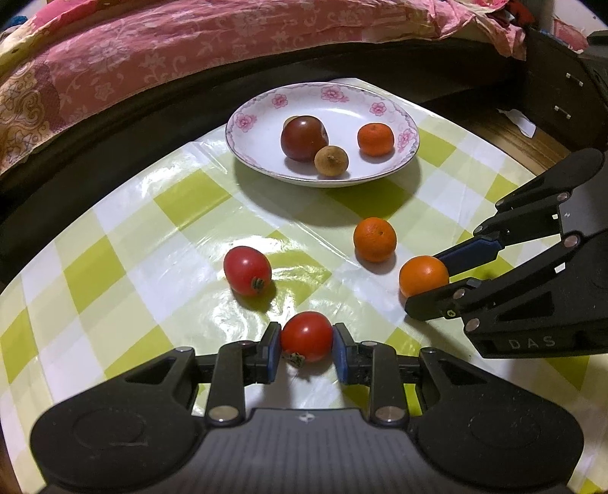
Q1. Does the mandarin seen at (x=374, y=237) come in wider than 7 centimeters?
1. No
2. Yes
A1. 1. No

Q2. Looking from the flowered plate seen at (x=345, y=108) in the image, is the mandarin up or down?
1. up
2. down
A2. 2. down

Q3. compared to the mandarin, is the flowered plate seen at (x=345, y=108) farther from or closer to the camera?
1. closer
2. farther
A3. 2. farther

